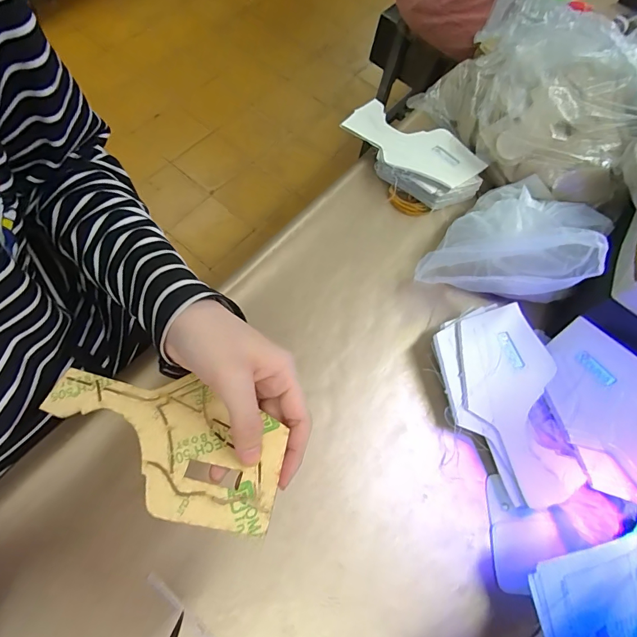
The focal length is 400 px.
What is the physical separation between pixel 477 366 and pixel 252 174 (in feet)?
3.64

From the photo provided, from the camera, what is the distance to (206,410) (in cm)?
26.9

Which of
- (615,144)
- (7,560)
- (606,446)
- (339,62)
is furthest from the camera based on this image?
(339,62)

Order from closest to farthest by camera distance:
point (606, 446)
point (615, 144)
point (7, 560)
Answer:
point (7, 560) < point (606, 446) < point (615, 144)

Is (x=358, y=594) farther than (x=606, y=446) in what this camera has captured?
No

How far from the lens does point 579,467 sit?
36.2 cm

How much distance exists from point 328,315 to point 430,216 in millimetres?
168

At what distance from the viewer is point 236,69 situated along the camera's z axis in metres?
1.50

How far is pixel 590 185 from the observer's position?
40.5 centimetres

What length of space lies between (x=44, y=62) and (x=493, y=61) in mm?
453

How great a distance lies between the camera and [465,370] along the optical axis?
0.38m

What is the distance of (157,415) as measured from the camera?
0.876ft

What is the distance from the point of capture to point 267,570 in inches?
12.88

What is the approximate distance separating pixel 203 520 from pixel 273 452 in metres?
0.05

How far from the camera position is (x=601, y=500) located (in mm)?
350

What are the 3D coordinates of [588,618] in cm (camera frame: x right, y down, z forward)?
(19.0, 21.0, 30.0)

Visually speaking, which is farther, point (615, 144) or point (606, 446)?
point (615, 144)

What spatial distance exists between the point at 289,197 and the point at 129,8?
1.21 meters

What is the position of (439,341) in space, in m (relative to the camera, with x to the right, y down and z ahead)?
(0.112, 0.021, 0.378)

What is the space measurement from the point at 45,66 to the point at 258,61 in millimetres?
1504

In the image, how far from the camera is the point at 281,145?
1362mm

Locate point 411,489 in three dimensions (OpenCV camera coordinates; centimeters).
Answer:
(8.0, 14.7, 35.6)

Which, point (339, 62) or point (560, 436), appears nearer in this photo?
point (560, 436)
